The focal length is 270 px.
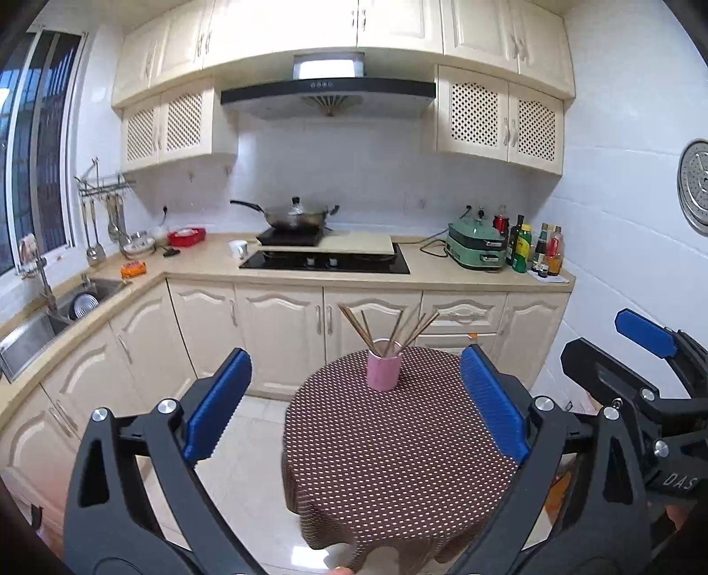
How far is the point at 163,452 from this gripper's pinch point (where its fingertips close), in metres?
0.10

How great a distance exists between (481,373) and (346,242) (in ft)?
3.86

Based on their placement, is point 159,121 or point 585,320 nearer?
point 585,320

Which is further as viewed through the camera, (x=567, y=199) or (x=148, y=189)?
(x=148, y=189)

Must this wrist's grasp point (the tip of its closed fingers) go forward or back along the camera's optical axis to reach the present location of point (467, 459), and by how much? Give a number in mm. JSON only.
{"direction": "forward", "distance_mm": 286}

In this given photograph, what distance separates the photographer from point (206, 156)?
1166 mm

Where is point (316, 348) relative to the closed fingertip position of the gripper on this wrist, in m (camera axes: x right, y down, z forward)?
(-0.175, 0.302, 1.056)

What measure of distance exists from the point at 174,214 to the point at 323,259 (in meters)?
1.19

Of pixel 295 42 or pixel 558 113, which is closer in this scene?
pixel 295 42

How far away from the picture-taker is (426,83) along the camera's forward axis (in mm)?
820

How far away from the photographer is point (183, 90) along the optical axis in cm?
97.0

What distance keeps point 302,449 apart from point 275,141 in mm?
1466

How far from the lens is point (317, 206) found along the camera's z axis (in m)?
1.39

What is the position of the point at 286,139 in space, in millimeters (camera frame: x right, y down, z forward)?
(-381, -745, 1366)

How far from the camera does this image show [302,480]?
15.15 inches

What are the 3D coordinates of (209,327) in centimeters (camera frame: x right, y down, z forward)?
(-70.7, 26.6, 116.9)

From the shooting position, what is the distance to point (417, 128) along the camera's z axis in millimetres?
1322

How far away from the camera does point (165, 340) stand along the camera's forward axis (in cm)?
106.4

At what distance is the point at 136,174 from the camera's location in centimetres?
123.6

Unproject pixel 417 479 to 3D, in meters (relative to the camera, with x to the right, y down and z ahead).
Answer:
(0.113, 0.380, 0.388)

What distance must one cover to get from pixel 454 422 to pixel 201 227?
172.9 cm

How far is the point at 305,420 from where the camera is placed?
524 mm

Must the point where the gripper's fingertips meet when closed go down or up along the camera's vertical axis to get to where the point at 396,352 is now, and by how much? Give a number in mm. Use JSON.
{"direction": "down", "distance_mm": 149}

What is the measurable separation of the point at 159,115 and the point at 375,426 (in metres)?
1.70

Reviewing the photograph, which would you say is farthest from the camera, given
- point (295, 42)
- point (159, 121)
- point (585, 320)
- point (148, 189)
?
point (148, 189)

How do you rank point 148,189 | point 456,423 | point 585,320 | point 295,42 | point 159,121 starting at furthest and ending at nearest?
point 148,189 → point 159,121 → point 585,320 → point 295,42 → point 456,423

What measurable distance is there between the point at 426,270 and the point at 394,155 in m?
0.68
